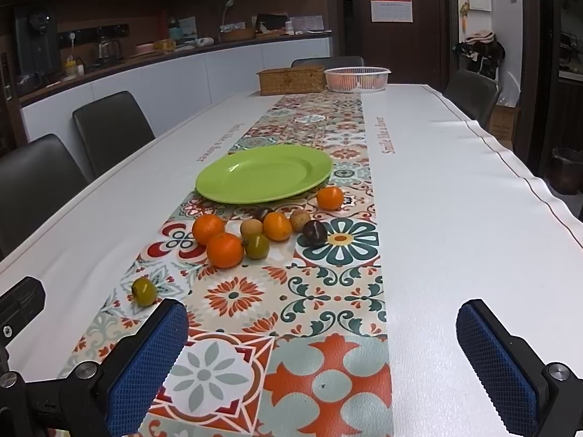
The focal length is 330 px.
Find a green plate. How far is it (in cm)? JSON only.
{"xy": [266, 173], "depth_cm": 53.9}
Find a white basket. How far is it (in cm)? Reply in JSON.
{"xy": [343, 80], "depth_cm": 118.7}
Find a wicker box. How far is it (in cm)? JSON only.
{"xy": [307, 78], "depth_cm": 121.3}
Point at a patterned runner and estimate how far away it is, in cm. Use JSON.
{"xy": [269, 419], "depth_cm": 18.7}
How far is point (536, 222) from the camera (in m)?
0.368
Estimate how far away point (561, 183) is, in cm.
176.6
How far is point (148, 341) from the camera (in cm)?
7.8
